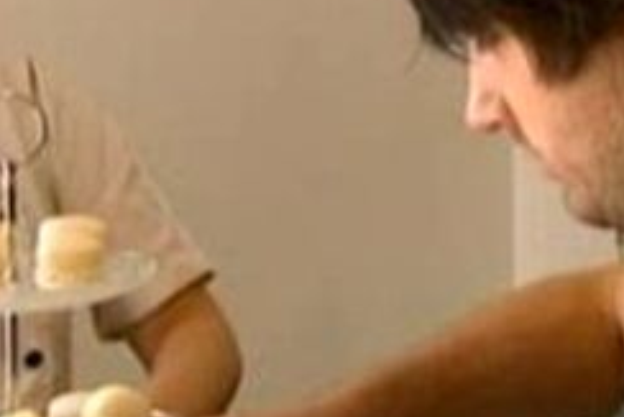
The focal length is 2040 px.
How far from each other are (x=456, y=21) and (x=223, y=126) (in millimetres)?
1914

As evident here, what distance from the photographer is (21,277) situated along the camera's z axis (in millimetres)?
1314

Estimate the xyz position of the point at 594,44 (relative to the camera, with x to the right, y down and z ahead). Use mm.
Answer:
(120, -70, 867)

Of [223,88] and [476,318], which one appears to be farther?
[223,88]

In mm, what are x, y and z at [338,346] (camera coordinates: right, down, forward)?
(40, 205, 3030)

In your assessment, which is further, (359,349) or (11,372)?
(359,349)

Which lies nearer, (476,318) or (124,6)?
(476,318)

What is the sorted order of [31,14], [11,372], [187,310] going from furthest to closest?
[31,14] → [187,310] → [11,372]

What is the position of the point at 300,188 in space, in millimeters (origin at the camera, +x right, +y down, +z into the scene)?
(-17, -29, 2935)

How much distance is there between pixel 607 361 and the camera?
1.45 metres

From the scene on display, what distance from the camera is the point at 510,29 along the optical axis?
879 millimetres

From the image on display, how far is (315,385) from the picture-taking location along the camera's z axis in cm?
301

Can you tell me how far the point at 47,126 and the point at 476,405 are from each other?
67 centimetres

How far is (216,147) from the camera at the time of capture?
2.80m

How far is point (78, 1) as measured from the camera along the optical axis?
8.58 ft

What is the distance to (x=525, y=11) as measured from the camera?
87 cm

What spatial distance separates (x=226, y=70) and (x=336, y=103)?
0.77ft

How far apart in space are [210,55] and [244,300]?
0.36 metres

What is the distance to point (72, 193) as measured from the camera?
6.51 feet

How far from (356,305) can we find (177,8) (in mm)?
574

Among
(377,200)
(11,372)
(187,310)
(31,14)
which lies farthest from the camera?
(377,200)

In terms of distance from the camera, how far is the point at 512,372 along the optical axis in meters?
1.44
